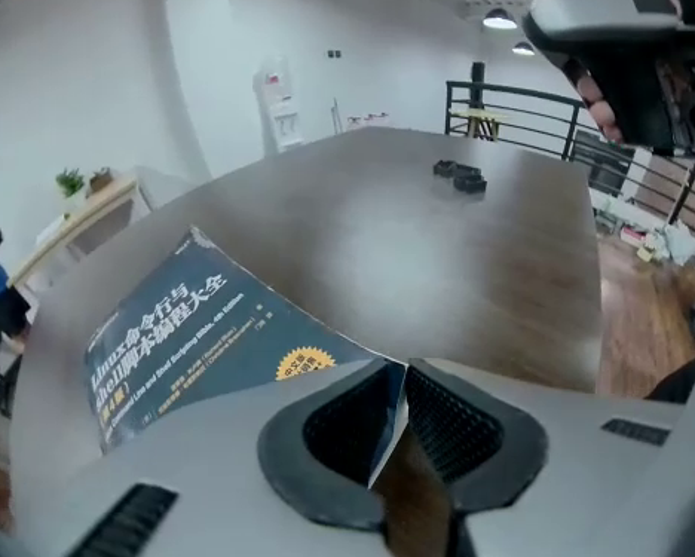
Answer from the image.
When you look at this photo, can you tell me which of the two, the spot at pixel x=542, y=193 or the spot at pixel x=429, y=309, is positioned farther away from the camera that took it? The spot at pixel x=542, y=193 lies farther out.
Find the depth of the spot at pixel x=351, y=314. Roughly 19.6 centimeters.
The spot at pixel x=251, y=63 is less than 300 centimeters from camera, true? Yes
